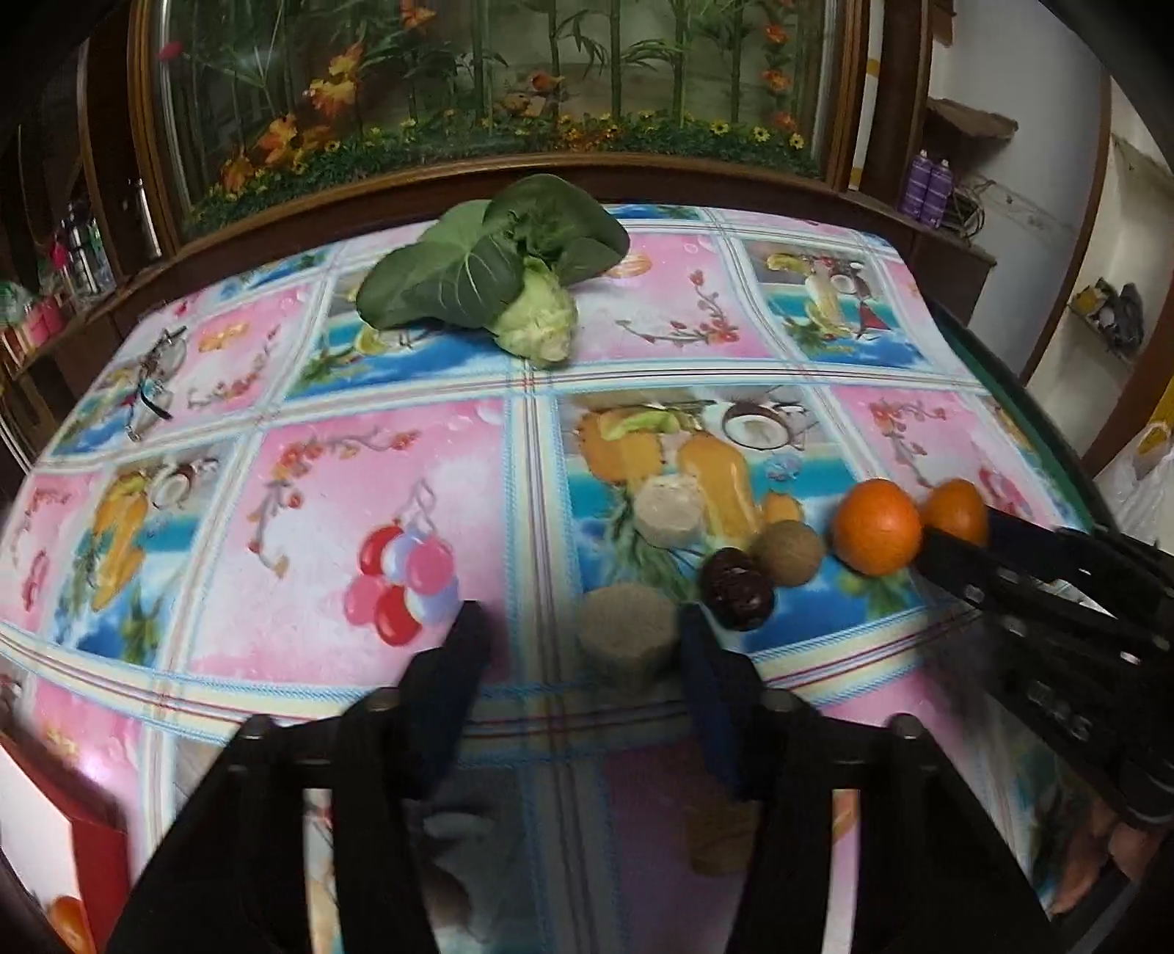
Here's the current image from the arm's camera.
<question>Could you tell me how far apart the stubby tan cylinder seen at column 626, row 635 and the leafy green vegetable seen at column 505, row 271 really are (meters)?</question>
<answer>0.152 m</answer>
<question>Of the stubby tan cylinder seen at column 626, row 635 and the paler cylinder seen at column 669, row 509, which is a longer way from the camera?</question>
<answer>The paler cylinder</answer>
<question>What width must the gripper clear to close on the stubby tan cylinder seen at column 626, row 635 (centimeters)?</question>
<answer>2.5 cm</answer>
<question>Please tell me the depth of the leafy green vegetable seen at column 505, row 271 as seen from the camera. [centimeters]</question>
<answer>17.4 cm</answer>
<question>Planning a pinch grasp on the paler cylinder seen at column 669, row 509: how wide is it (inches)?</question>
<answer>0.8 in</answer>
